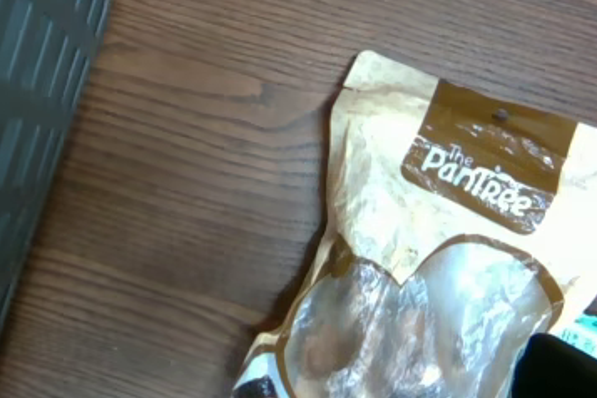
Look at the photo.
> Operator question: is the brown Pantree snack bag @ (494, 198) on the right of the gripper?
yes
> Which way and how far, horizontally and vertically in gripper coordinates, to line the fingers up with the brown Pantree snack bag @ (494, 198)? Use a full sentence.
To line the gripper up with the brown Pantree snack bag @ (494, 198) in its own frame, it should move 13.0 cm to the right and 5.4 cm down.
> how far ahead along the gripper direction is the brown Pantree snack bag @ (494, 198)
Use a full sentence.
The approach depth from the fingertips to the brown Pantree snack bag @ (494, 198) is about 15.9 cm.
